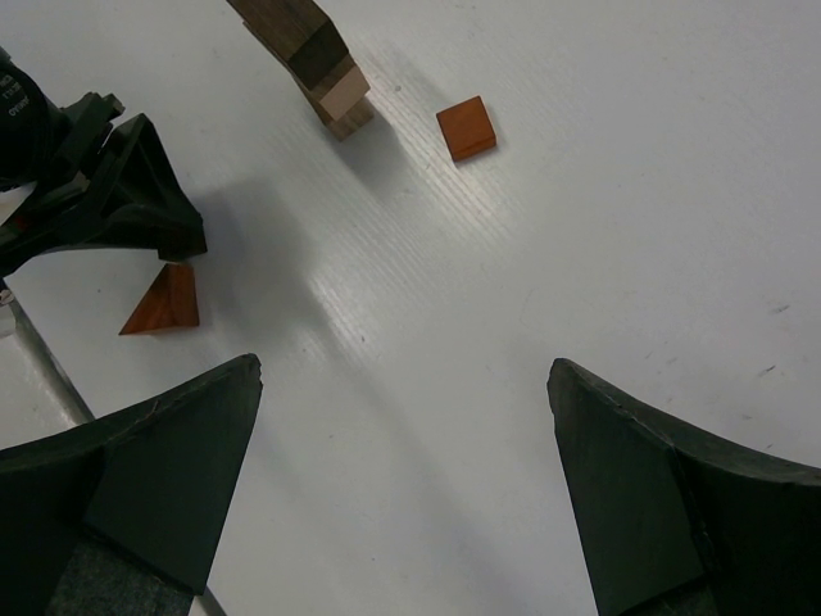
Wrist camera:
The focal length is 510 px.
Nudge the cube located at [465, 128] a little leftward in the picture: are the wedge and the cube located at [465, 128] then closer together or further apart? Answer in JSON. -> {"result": "closer together"}
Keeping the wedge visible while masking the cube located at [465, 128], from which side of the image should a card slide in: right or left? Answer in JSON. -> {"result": "right"}
